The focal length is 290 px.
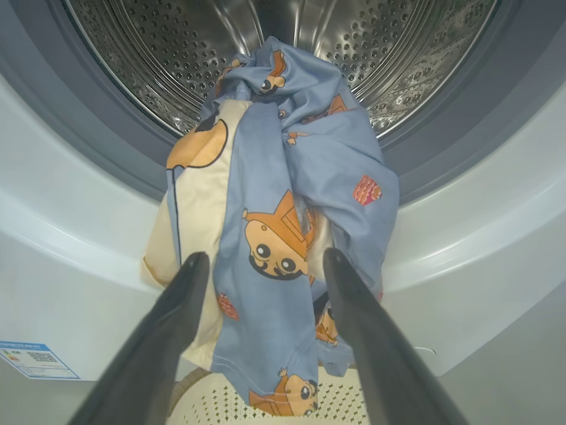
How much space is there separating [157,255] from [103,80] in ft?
0.385

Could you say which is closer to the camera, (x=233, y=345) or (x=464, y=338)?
(x=233, y=345)

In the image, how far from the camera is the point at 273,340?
0.536ft

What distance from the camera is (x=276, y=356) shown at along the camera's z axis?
0.164 meters

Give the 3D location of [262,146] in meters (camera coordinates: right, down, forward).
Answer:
(-0.012, -0.039, 0.167)

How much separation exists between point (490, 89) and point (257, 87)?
0.146 meters

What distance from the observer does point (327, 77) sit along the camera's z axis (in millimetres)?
207

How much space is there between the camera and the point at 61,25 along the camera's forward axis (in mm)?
145

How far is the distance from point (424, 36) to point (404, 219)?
0.351m

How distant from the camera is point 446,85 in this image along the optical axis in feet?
0.665

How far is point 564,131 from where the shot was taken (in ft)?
0.566

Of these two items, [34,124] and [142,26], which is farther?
[142,26]

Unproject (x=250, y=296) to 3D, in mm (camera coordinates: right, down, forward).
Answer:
(-18, 48, 161)

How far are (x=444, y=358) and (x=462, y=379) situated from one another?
118 mm

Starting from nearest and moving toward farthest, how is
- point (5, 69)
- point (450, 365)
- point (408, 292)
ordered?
point (5, 69) < point (408, 292) < point (450, 365)

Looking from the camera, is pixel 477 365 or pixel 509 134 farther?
pixel 477 365

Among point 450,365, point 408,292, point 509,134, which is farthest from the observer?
point 450,365

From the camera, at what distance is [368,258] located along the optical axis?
0.572ft

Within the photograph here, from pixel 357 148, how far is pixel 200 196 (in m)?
0.100

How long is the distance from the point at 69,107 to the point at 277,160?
4.56 inches

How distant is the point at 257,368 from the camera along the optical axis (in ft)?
0.548

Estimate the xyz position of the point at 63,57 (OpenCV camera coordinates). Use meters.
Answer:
(-0.118, -0.084, 0.144)

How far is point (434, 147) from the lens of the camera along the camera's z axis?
18.5cm
